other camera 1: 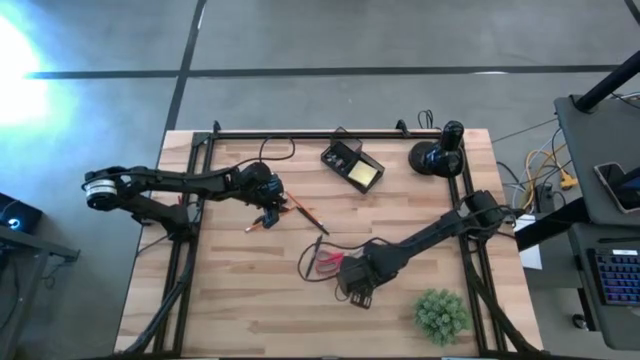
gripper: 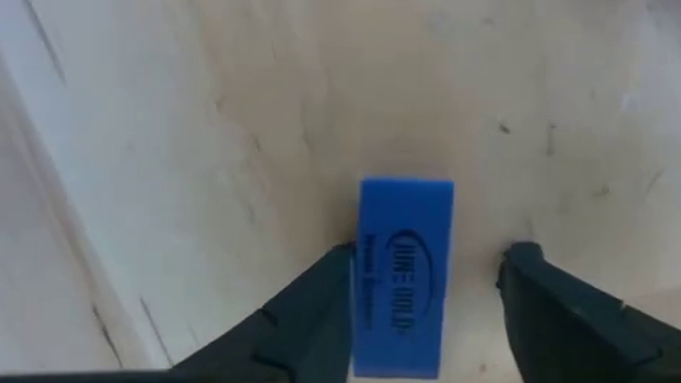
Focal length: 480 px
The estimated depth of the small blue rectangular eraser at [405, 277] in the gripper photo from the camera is 0.092 meters.
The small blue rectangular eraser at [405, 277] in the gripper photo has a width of 0.017 meters.
